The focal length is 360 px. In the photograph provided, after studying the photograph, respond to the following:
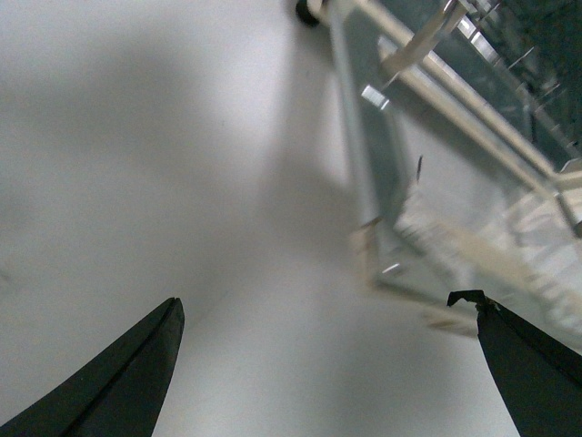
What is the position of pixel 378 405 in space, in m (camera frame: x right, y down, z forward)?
(0.053, 0.110, 0.218)

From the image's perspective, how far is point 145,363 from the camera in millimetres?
79

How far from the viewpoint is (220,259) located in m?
0.171

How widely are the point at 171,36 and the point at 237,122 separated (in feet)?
0.169

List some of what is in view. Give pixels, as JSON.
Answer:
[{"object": "door", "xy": [372, 154]}]

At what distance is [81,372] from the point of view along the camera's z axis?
0.233 ft

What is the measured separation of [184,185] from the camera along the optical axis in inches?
6.48

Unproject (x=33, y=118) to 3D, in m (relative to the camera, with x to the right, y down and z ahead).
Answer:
(-0.096, -0.039, 0.133)

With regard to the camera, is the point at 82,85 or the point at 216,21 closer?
the point at 82,85

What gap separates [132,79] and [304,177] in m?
0.100

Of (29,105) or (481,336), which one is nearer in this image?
(481,336)

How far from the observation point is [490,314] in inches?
3.69

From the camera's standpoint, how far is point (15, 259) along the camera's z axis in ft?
0.401

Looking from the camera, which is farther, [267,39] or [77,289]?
[267,39]

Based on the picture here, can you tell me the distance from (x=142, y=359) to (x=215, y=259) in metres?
0.093

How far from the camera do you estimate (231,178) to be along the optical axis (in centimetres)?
18.1

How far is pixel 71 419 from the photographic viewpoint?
6.1 centimetres

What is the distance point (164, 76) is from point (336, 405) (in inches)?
7.54
